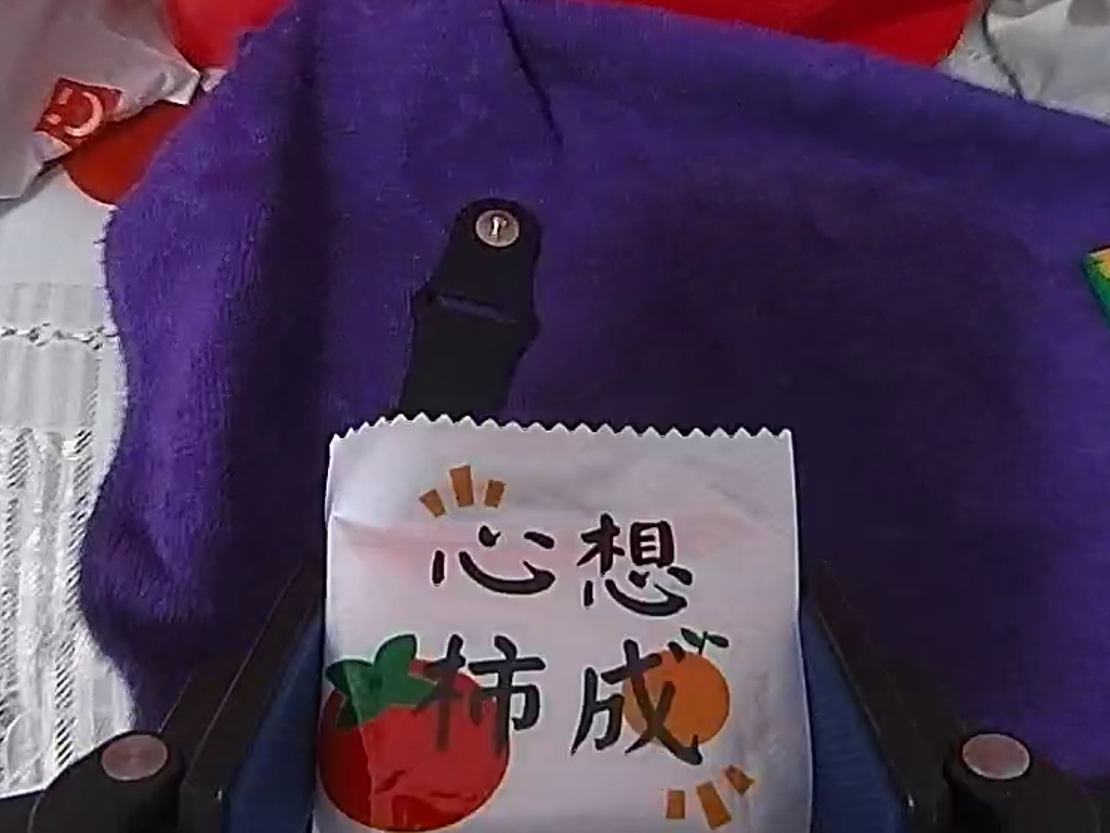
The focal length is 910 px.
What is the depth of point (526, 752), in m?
0.093
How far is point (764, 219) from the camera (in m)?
0.232
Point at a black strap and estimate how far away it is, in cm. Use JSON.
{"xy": [474, 317], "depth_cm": 20.4}
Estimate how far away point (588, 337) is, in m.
0.208
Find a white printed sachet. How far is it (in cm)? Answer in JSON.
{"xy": [564, 700], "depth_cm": 9.7}
